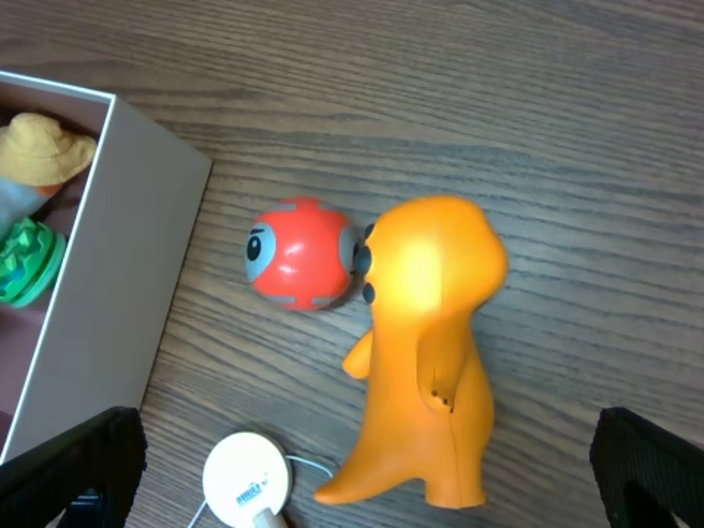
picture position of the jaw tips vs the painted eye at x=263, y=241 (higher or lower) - Lower
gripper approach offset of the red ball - 13.8 cm
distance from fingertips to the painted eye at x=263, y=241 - 14.8 cm
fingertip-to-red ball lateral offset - Left: 2.9 cm
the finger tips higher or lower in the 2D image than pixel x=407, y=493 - Higher
